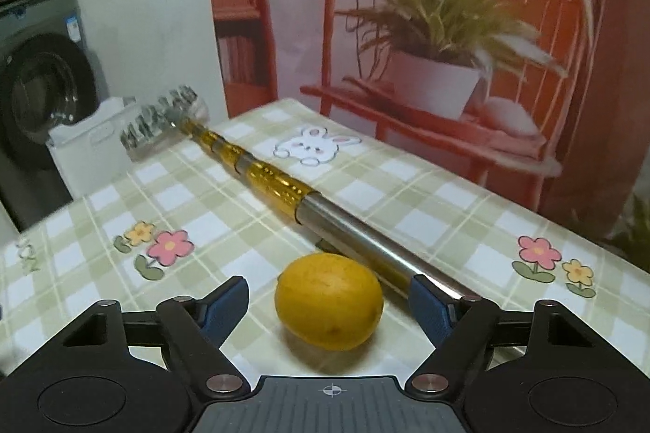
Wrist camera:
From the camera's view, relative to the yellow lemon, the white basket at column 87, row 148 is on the left.
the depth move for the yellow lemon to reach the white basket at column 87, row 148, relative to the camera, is farther
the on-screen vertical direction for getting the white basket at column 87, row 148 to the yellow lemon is down
